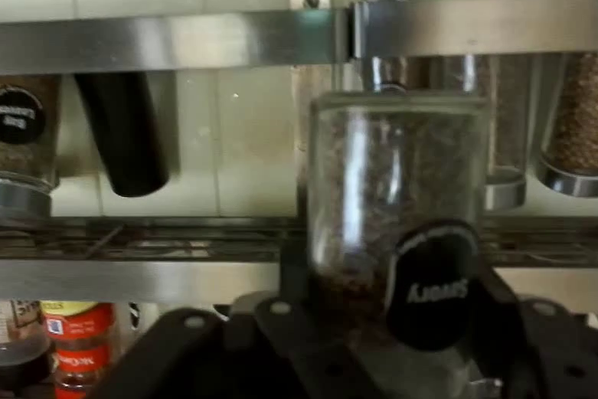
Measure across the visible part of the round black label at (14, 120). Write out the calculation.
True size ≈ 3.0 cm
Opposite edges: (14, 86), (14, 144)
Size in the image = 144 - 86 = 58 px
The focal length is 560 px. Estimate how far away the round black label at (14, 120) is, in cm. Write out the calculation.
Depth = focal length · true size / size in the image = 560 · 3.0 / 58 = 29.0 cm
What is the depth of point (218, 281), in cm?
29.9
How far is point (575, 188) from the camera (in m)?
0.320
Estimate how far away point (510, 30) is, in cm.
24.7
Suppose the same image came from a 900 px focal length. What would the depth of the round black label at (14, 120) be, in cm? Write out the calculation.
Depth = focal length · true size / size in the image = 900 · 3.0 / 58 = 46.6 cm
